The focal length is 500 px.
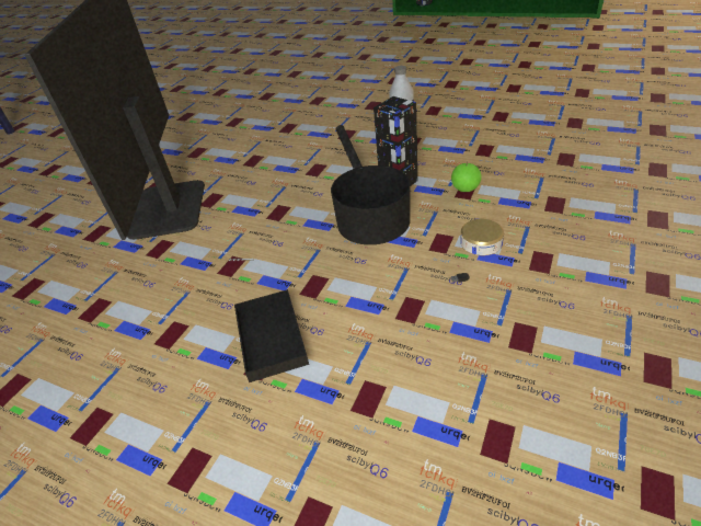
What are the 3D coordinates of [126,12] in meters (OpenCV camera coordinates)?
(-0.529, -0.591, 1.174)

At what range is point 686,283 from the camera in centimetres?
88.9

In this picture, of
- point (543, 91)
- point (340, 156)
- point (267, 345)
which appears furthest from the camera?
point (543, 91)

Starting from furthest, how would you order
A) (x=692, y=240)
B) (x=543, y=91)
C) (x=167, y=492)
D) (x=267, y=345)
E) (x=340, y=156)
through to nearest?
(x=543, y=91) → (x=340, y=156) → (x=692, y=240) → (x=267, y=345) → (x=167, y=492)

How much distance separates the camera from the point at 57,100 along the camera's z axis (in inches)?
30.98

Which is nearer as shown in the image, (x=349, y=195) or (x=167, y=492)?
(x=167, y=492)

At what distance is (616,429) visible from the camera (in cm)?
70.1

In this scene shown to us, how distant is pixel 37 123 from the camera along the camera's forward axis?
1771 millimetres

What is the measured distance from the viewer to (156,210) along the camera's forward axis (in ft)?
4.058

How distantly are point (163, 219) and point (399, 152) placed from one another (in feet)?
1.921

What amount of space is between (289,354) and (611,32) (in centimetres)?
176.5

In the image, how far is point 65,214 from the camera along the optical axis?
4.233ft

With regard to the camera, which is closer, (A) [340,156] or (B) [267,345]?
(B) [267,345]

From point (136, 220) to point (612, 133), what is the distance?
1.234 meters

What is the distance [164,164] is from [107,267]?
0.905 feet

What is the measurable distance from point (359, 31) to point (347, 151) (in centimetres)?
124.6

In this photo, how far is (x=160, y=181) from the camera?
3.839ft

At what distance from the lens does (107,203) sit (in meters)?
0.906

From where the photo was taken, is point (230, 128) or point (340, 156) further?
point (230, 128)

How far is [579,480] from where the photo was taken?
654mm

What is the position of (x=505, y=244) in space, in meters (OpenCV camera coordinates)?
(0.317, -0.037, 1.018)

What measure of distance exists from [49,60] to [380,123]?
63.1cm

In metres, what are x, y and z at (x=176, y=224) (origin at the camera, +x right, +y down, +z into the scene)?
(-0.413, -0.093, 1.184)
